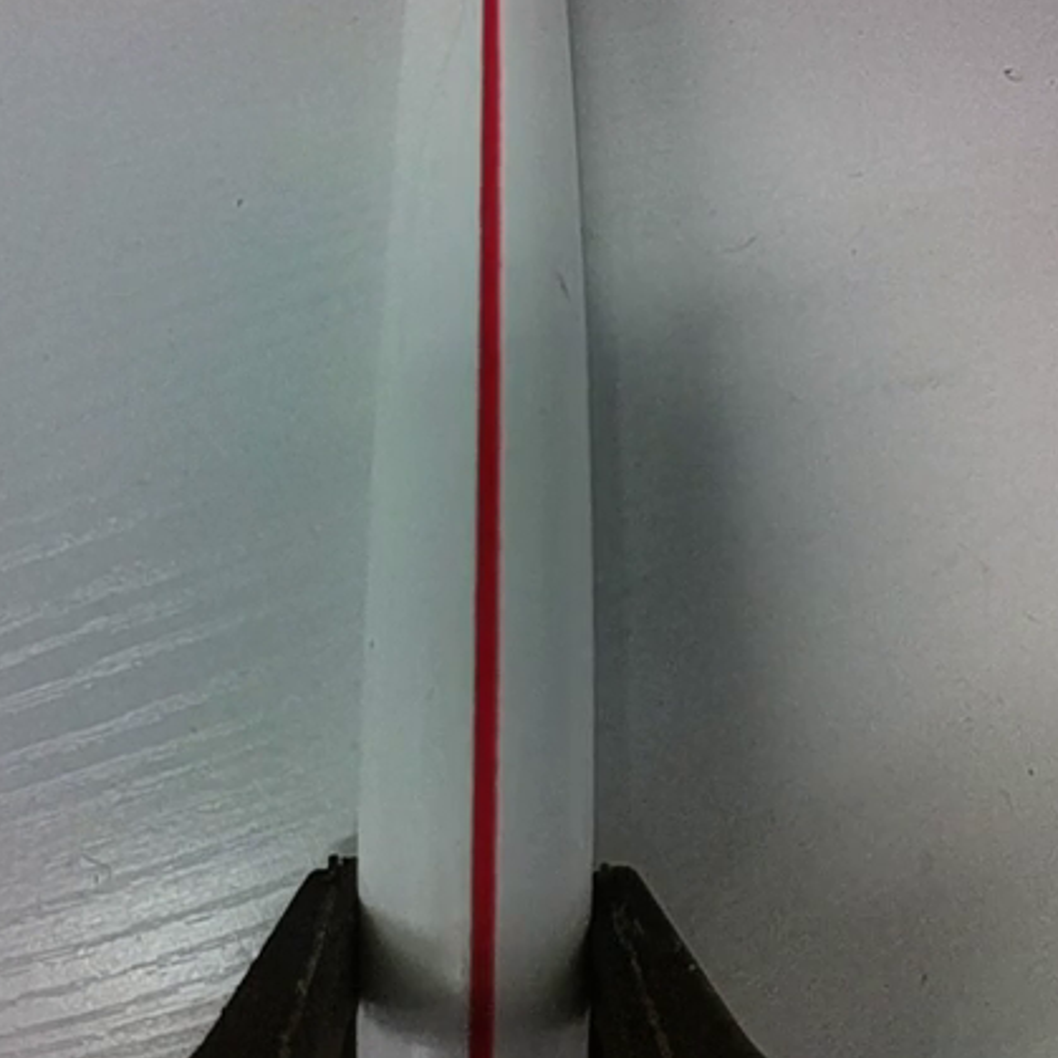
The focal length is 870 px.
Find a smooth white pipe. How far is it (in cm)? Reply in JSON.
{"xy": [453, 1006], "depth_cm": 8.2}
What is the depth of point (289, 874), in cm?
9.2
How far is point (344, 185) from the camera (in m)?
0.12
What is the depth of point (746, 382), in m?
0.11
